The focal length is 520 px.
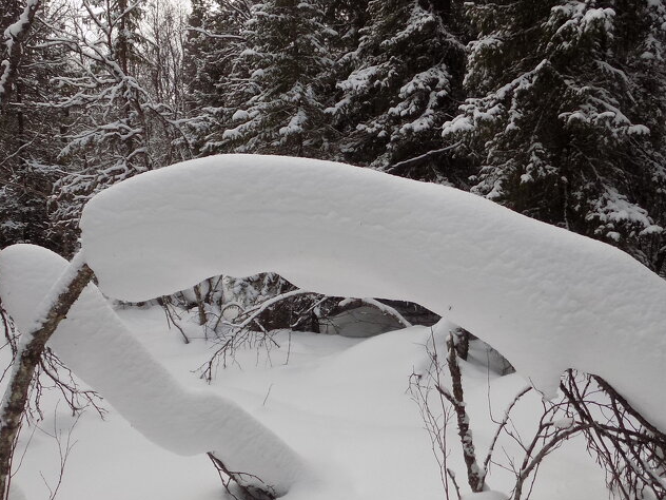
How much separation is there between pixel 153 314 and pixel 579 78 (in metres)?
11.3

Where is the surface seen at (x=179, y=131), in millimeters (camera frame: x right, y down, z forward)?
(-3003, -2307, 10697)

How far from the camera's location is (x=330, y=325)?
12944 millimetres

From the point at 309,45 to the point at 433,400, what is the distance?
764 cm

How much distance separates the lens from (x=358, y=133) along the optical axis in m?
11.2

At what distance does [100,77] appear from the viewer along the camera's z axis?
12175mm

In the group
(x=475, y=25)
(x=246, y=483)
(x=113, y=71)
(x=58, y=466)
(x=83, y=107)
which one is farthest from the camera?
(x=83, y=107)

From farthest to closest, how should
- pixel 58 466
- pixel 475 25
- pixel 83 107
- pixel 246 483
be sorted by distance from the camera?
pixel 83 107 → pixel 475 25 → pixel 58 466 → pixel 246 483

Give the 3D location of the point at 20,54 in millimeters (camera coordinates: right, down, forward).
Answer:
(-2064, -1283, 3674)

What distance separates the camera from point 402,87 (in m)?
10.4

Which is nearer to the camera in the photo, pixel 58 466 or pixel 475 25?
pixel 58 466

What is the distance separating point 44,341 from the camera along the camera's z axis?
3280 mm

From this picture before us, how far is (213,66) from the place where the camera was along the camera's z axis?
15431mm

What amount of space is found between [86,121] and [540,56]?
11659mm

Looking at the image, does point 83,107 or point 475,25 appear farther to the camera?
point 83,107

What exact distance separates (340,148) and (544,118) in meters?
4.64

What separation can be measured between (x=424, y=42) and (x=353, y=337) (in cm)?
633

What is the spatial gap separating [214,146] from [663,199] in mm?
8823

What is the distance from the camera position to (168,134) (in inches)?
470

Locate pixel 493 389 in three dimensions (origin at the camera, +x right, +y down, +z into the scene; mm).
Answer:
(2114, 1838, 6681)

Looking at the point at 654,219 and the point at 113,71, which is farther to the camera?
the point at 113,71

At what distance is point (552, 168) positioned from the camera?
7231 mm

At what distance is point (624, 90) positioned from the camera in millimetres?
7432
